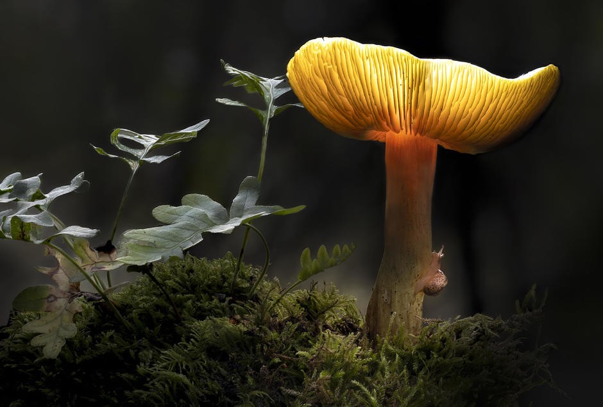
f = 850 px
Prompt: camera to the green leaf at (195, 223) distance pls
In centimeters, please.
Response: Maybe 26.0cm.

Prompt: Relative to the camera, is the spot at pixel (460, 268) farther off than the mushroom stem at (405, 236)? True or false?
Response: True.

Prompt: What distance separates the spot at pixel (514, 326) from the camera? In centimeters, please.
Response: 29.3cm from the camera.

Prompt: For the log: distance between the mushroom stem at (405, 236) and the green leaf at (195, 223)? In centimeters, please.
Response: It comes to 7.5cm.

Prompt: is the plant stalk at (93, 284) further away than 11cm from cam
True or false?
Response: True.

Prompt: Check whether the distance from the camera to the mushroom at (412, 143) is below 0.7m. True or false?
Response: True.

